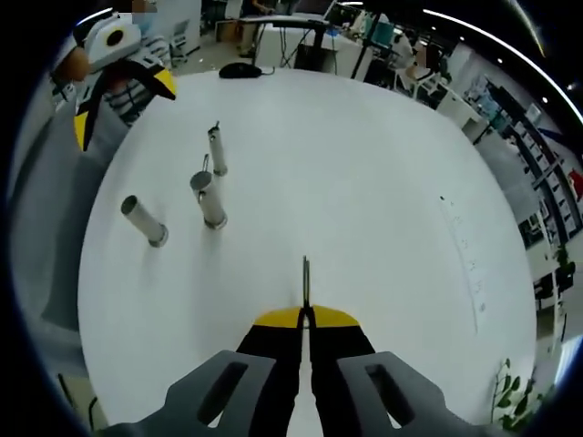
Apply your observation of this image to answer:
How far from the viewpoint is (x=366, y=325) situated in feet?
0.552

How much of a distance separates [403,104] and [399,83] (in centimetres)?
172.8

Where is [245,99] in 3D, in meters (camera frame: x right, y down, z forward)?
(-0.108, -0.238, 0.309)

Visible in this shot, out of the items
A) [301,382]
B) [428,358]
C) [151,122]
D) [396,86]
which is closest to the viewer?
[301,382]

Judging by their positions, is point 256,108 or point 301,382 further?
point 256,108

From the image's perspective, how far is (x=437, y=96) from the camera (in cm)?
211.6

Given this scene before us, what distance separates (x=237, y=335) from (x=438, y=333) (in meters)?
0.241

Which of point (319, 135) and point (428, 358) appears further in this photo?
point (319, 135)

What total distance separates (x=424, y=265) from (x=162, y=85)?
38.2 centimetres

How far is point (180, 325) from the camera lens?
13.4 centimetres

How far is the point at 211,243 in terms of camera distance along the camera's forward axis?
0.582 feet

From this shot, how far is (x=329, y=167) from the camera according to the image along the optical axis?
0.841ft

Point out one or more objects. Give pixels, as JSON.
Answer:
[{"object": "loose cotter pin", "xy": [305, 274]}]

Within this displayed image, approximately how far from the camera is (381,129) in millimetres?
348

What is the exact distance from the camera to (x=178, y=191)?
19.5 cm

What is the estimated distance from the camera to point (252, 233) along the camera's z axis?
0.191 metres

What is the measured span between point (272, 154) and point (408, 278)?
0.237 metres

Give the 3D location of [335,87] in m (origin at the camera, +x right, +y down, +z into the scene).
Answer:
(0.091, -0.355, 0.415)
